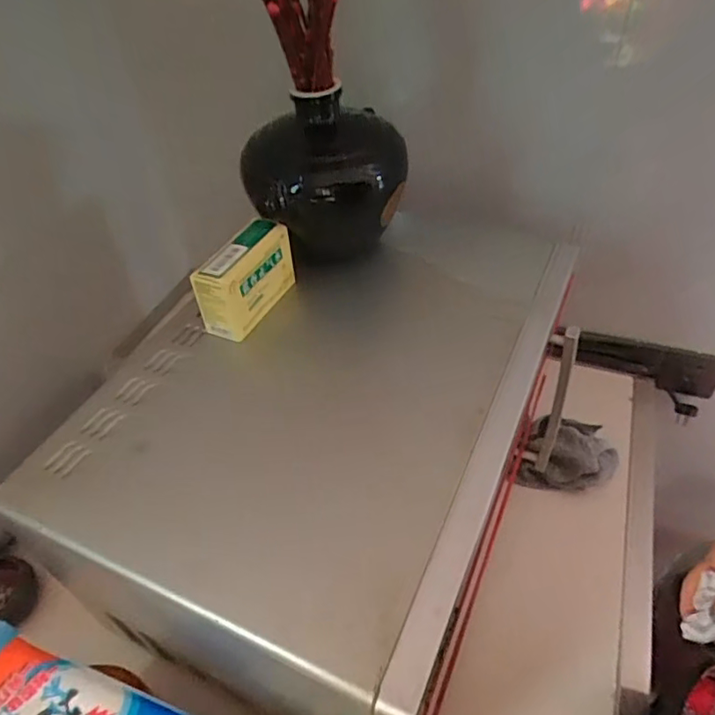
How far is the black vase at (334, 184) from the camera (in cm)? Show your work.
Edges: (254, 131), (375, 247)
Real size ≈ 16.7 cm
Apparent size = √((375 − 254)² + (247 − 131)²) = 168 px
Focal length ≈ 560 px
Distance = focal length × real size ÷ apparent size = 560 × 16.7 ÷ 168 = 55.7 cm
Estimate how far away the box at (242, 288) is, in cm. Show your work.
Edges: (202, 319), (290, 242)
Real size ≈ 11.2 cm
Apparent size = √((290 − 202)² + (319 − 242)²) = 117 px
Distance = focal length × real size ÷ apparent size = 560 × 11.2 ÷ 117 = 53.6 cm
